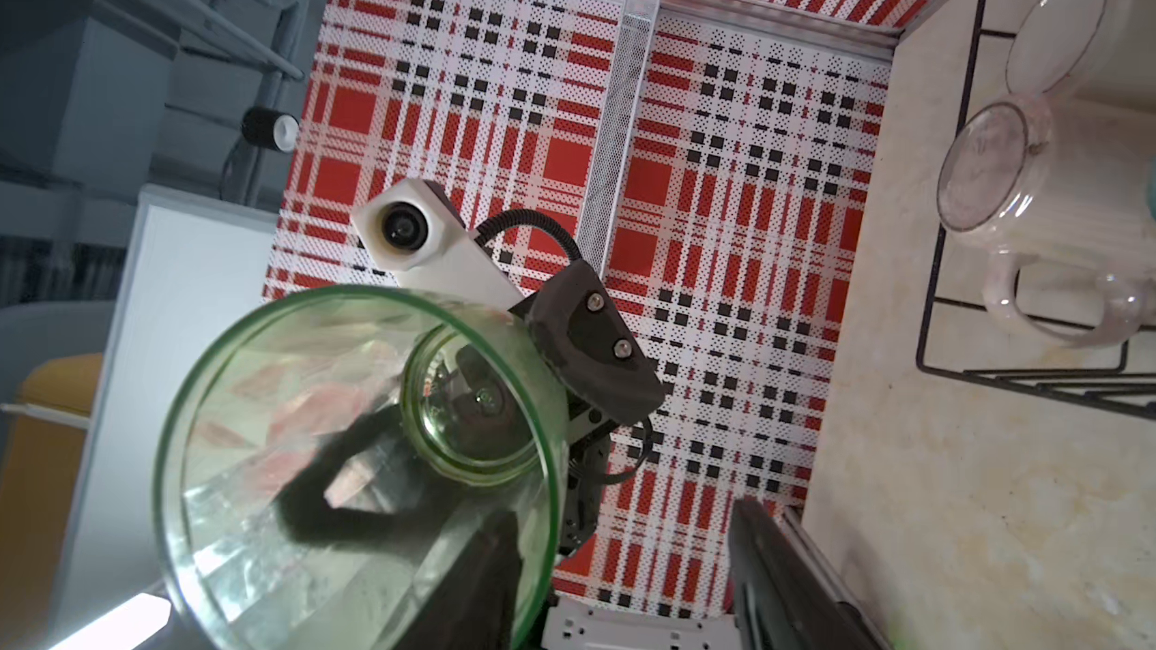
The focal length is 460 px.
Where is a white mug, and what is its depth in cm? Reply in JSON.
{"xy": [1045, 166], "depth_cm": 23.3}
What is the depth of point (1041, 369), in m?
0.352
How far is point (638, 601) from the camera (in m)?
0.760
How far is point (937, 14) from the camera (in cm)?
61.2
